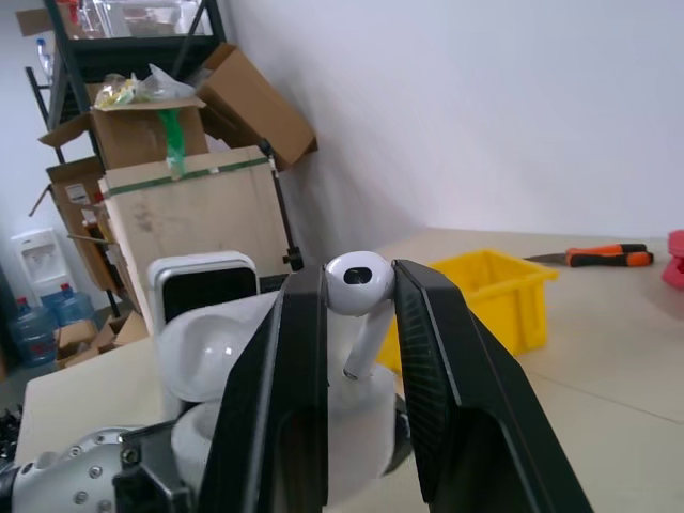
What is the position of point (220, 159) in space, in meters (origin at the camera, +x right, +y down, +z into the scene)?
(-0.289, -0.238, 1.060)

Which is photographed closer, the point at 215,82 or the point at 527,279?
the point at 527,279

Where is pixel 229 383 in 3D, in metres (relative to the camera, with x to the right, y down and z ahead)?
(-0.016, 0.020, 0.064)

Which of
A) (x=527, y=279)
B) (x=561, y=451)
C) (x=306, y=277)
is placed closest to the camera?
(x=561, y=451)

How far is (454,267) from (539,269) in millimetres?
111

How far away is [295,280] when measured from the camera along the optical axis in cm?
8.7

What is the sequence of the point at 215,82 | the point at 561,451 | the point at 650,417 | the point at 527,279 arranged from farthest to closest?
the point at 215,82 → the point at 527,279 → the point at 650,417 → the point at 561,451

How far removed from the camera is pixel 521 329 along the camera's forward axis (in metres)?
0.430

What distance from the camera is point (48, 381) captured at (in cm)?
62.0

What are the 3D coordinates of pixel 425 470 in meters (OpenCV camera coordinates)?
(0.015, 0.036, 0.070)

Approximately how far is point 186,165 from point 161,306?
2.948 ft

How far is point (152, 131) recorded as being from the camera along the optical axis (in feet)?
3.431

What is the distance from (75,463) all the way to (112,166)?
940 millimetres

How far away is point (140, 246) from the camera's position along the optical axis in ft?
3.181

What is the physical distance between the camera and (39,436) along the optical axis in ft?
1.563

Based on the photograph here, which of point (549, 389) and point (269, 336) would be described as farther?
point (549, 389)

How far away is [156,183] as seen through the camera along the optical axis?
97.8 centimetres

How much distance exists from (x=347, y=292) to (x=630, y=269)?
63.7 cm

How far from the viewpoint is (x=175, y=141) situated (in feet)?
3.377

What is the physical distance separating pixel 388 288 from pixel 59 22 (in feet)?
4.569

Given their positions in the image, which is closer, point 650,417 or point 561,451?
point 561,451

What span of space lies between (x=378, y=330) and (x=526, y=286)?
35.6 cm

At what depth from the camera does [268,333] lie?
0.227 ft
